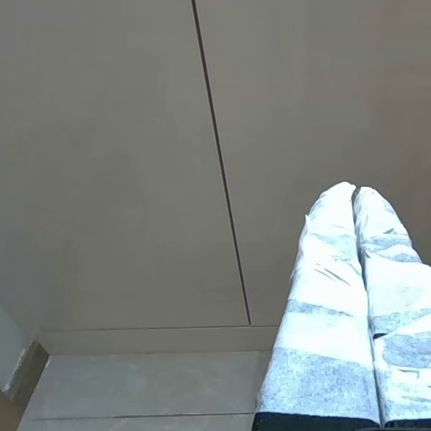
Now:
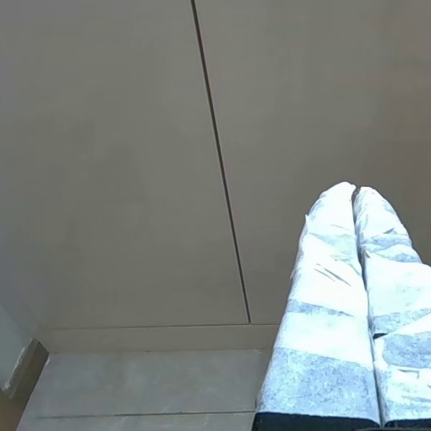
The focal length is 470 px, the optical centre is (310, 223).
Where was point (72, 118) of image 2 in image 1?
[72, 120]
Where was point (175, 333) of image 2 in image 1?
[175, 335]
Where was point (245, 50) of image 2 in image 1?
[244, 53]
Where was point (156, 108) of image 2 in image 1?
[156, 110]
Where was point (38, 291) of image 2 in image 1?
[38, 292]
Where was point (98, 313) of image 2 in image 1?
[99, 314]
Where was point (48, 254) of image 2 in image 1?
[49, 256]
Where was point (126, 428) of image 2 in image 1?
[126, 430]
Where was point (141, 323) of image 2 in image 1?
[141, 325]
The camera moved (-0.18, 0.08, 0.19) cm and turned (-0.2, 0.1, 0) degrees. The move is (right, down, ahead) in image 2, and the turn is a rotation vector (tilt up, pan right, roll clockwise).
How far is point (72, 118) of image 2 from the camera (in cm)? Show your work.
Same point in image 1: (72, 120)
Lens distortion: small
Corrected for the turn = (72, 120) rotated by (0.2, -0.1, 0) degrees = (71, 118)
Shift in x = 71 - 72 = -1 px, too small to triangulate
Depth ≈ 67.8 cm
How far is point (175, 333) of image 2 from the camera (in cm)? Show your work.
Same point in image 1: (175, 335)
Lens distortion: small
Corrected for the turn = (175, 335) rotated by (0.2, -0.1, 0) degrees = (174, 333)
Shift in x = 174 - 175 = -1 px, too small to triangulate
Depth ≈ 111.5 cm
